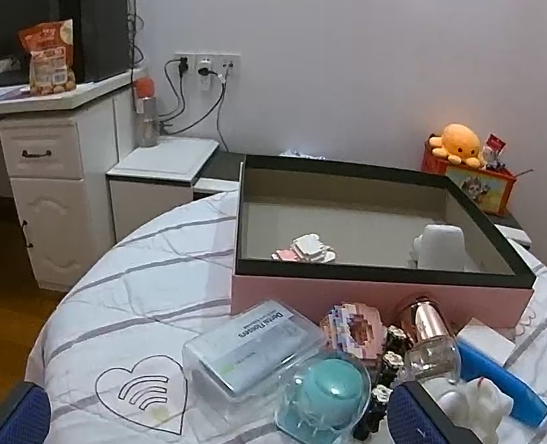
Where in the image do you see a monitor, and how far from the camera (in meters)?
(6, 24), 1.226 meters

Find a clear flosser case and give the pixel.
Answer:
(251, 347)

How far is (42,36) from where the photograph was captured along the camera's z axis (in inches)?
38.10

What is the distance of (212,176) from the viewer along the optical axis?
54.07 inches

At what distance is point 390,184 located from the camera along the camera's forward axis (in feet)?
1.73

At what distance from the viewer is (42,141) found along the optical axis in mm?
1060

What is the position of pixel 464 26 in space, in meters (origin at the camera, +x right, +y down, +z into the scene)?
(0.729, -0.738, 1.274)

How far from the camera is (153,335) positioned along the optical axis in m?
0.29

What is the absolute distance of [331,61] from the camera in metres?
1.41

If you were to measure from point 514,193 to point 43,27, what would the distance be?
1.84m

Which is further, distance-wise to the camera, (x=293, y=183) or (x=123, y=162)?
(x=123, y=162)

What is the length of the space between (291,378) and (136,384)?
10.5 centimetres

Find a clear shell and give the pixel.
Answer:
(325, 400)

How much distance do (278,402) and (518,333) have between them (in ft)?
0.85

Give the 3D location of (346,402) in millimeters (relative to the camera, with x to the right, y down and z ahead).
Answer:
(48, 109, 232)

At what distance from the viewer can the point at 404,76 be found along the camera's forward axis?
1398 mm

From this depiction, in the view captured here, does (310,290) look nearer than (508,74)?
Yes

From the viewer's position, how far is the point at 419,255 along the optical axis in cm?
40.6

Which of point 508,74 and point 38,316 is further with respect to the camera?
point 508,74

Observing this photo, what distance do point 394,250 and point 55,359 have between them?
0.35m
